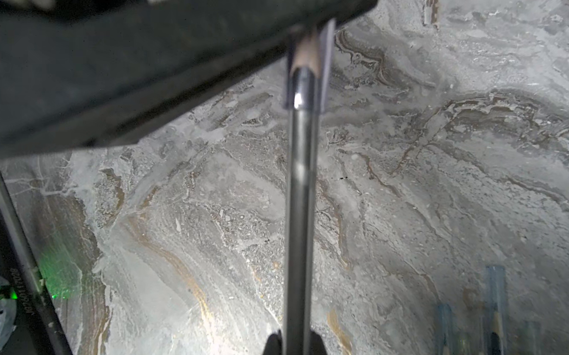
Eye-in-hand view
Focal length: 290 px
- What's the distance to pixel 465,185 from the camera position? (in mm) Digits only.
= 203
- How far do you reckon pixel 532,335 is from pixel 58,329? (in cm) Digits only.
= 34.0
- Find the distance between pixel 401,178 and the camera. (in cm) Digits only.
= 21.4
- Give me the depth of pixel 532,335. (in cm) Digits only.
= 16.4
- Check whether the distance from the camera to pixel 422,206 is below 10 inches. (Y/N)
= Y.
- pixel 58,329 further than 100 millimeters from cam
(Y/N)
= Y.
